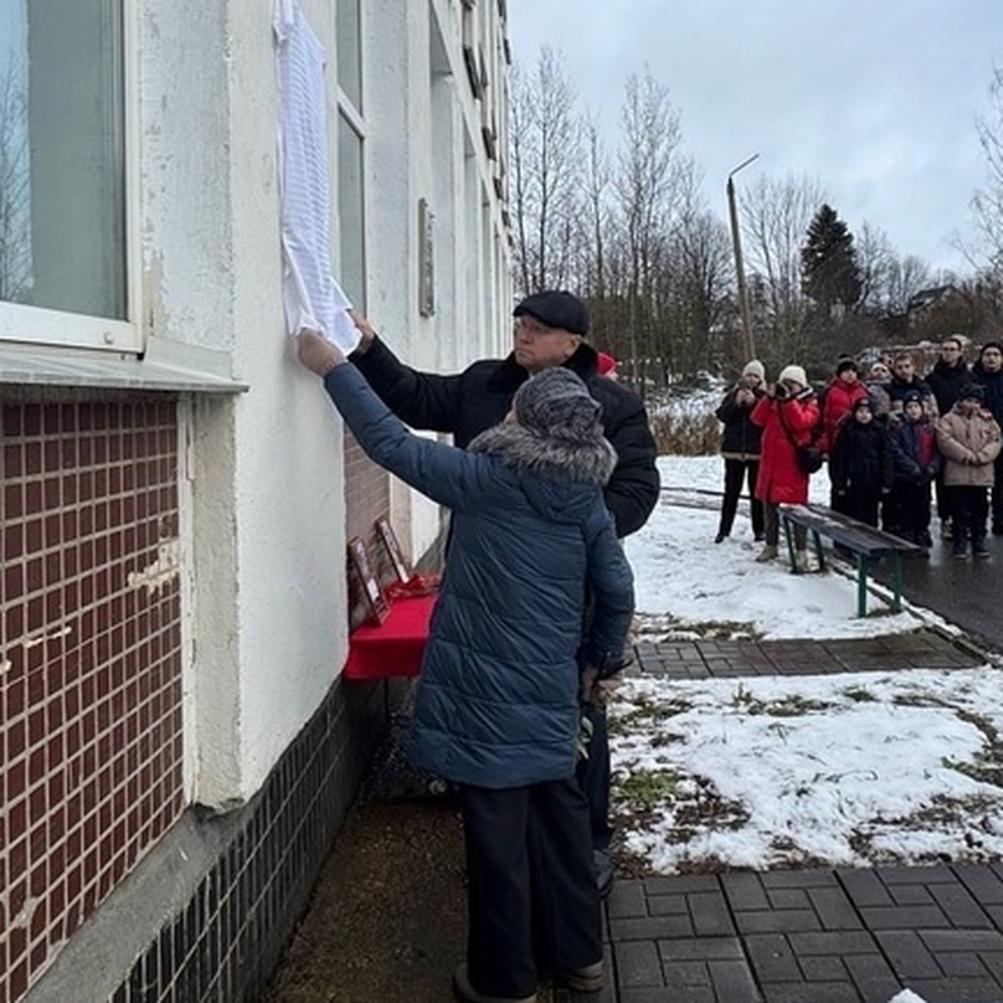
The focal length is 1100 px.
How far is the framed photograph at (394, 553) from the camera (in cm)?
511.3
